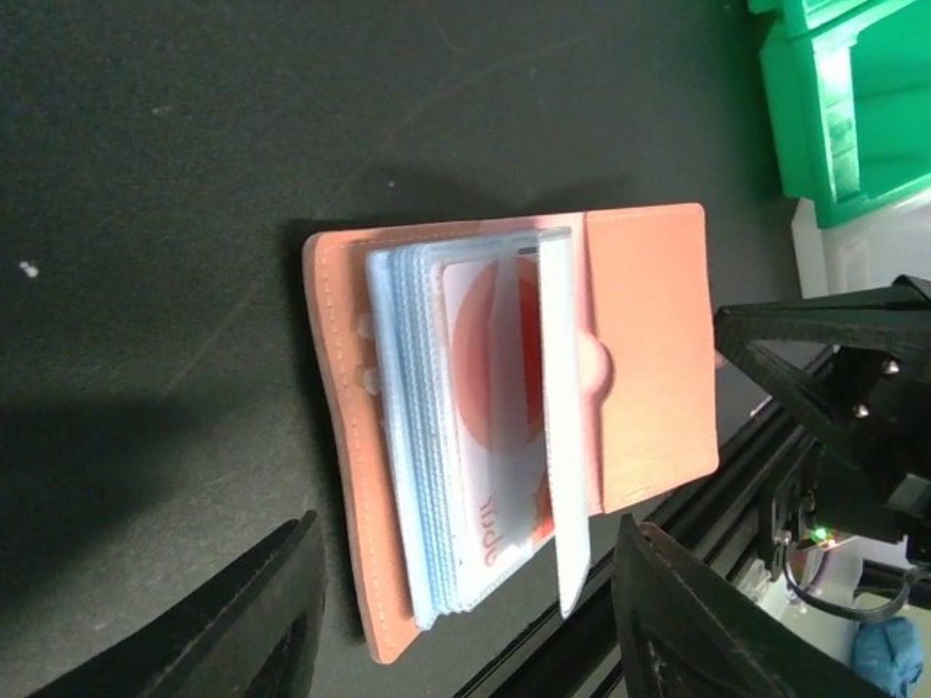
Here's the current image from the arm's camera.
left/right shift for the card holder located at [645, 348] (centimeters) ... right by 6
the card holder located at [645, 348] offset from the jaw tips along pointing direction (centimeters) ... 10
